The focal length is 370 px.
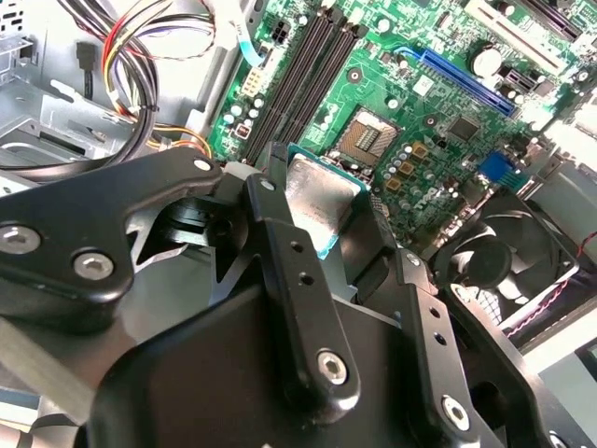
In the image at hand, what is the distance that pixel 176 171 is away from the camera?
98mm

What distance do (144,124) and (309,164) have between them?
165 mm

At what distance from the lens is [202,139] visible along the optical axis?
0.296 metres

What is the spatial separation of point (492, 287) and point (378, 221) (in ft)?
0.542

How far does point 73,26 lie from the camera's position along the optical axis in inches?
10.87

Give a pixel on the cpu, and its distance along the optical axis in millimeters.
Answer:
(317, 201), 150 millimeters

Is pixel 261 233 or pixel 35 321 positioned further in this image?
pixel 261 233

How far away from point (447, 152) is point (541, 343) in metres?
0.165

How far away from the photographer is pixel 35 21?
0.271 metres

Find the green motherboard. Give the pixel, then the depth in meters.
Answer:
(439, 84), 0.286 meters

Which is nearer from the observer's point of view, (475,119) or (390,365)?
(390,365)

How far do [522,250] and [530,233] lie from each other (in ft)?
0.042

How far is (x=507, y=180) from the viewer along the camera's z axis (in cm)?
30.5

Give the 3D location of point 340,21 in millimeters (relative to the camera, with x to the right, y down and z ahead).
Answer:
(30, -140, 256)

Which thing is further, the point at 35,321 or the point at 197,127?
the point at 197,127

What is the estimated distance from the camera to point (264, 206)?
0.333 ft

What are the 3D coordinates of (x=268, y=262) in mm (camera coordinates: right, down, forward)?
(-7, 9, 85)

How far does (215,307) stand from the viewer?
2.90 inches

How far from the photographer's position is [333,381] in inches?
2.48
